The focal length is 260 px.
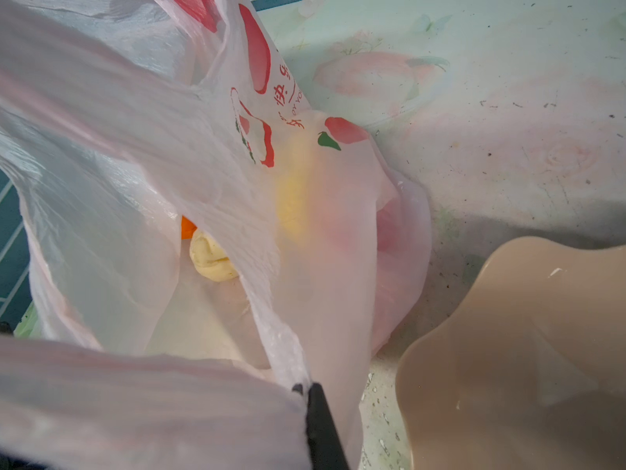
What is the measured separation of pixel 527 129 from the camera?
0.270m

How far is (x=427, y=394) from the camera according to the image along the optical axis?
0.177m

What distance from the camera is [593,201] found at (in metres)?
0.228

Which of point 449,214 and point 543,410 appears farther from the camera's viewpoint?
point 449,214

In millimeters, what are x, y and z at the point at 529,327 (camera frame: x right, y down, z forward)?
(152, 61, 189)

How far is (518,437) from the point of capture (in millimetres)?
179

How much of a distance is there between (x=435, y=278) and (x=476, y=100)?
0.197 m

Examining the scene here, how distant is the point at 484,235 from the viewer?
0.799 ft

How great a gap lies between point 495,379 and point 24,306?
69.7 centimetres

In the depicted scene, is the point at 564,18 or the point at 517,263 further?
the point at 564,18

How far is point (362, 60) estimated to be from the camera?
1.271 ft

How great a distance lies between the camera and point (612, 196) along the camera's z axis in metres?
0.225

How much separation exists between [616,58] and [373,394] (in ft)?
1.235

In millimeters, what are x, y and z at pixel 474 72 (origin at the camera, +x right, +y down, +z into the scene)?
(185, -174, 317)

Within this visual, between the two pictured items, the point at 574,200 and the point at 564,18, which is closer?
the point at 574,200

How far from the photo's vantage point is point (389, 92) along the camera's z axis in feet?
1.137

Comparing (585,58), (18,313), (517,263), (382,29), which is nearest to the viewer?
(517,263)

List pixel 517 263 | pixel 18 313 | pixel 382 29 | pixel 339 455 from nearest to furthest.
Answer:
1. pixel 339 455
2. pixel 517 263
3. pixel 382 29
4. pixel 18 313

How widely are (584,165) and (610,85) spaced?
8.7 centimetres

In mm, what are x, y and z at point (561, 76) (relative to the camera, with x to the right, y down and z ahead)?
(250, -149, 281)

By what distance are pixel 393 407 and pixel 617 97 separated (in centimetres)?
33.0

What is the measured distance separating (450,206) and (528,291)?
103 millimetres

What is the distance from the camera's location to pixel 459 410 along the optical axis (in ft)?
0.627
